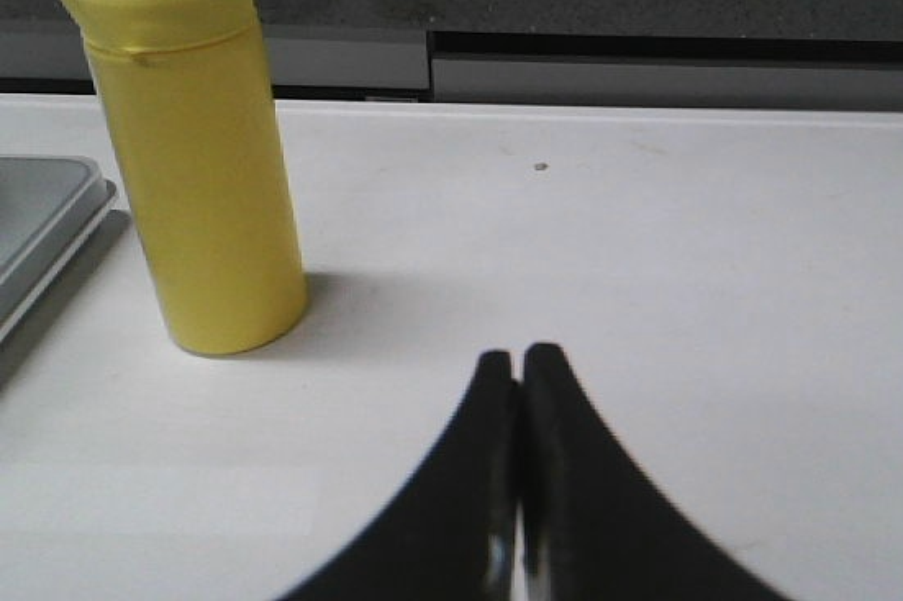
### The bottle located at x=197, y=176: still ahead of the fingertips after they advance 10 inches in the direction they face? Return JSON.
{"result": false}

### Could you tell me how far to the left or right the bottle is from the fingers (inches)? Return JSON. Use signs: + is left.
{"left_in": 5.0}

